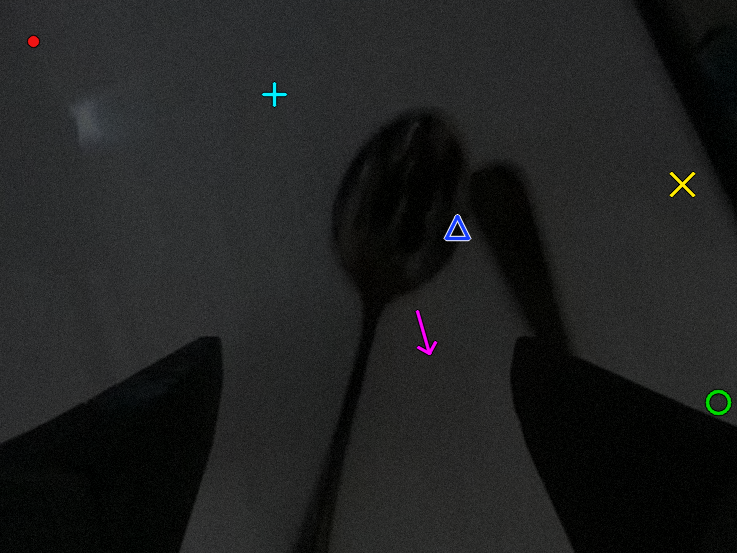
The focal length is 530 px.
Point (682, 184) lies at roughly 18 centimetres from the camera.
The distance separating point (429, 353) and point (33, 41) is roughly 16 centimetres.
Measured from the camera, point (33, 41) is 16 centimetres away.
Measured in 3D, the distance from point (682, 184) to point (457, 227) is 8 centimetres.
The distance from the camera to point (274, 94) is 17 centimetres.
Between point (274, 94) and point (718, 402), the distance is 17 centimetres.
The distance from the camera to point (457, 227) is 16 centimetres.
